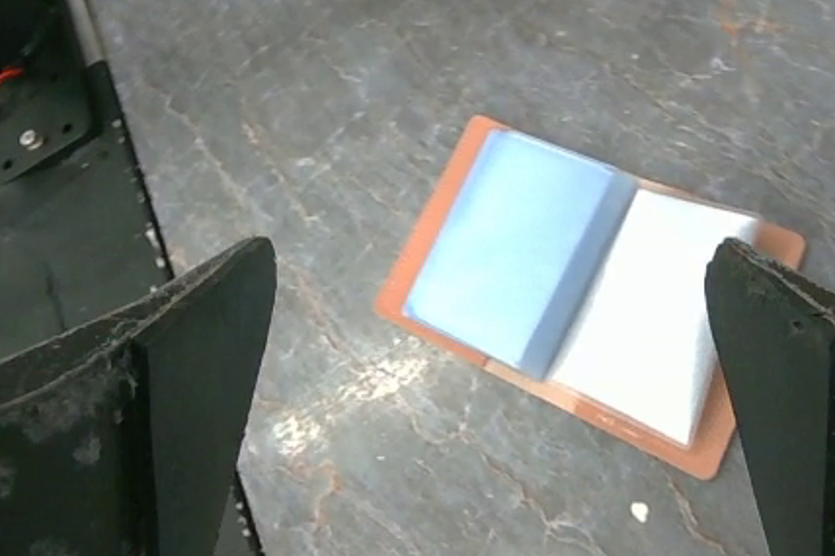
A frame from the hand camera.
the holder near (523, 250) side relative to gripper (left/right): right
the holder near (523, 250) camera depth: 13 inches
